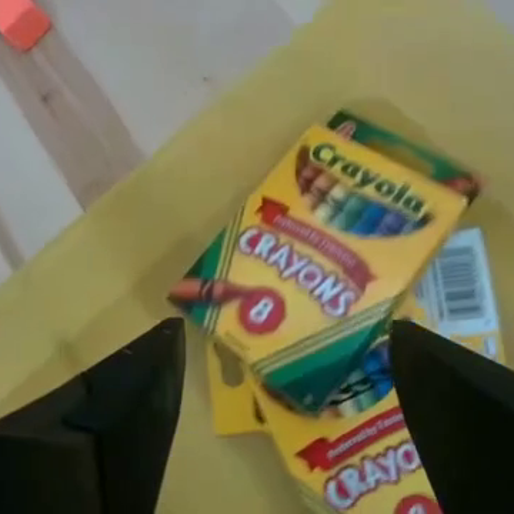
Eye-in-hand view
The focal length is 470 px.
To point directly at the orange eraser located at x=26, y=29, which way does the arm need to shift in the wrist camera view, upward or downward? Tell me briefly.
Up in the wrist-cam view.

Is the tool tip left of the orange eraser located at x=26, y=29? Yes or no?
No.

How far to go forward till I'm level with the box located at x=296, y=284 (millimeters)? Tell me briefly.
About 59 millimetres, forward only.

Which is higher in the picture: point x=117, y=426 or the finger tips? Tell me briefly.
In the picture, the finger tips appear higher than point x=117, y=426.

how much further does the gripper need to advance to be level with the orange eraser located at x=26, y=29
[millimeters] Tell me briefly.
Something like 159 millimetres.

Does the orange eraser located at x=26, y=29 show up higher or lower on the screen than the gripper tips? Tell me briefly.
The orange eraser located at x=26, y=29 is higher in the image.

